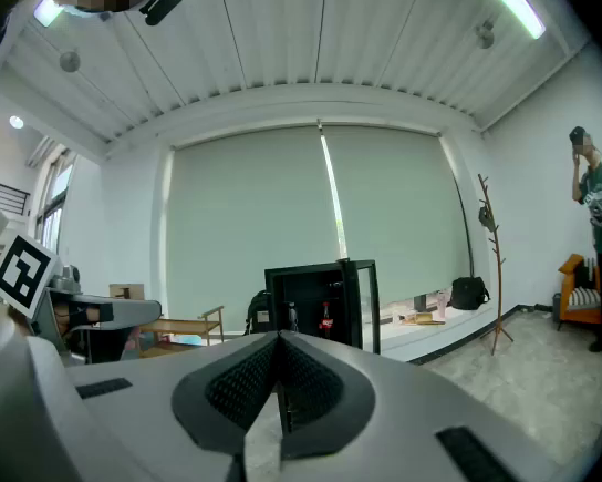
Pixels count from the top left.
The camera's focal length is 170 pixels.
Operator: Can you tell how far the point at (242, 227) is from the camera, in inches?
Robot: Looks like 57.3 in.
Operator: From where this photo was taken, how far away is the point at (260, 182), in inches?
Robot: I'd estimate 60.3 in.
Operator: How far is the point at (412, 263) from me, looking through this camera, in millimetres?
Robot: 1518 mm or so.
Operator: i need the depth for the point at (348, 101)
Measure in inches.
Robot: Around 59.6 in.
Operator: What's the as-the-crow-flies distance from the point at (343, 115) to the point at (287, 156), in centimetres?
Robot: That's roughly 82.0 cm.
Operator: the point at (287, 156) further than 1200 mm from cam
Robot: yes
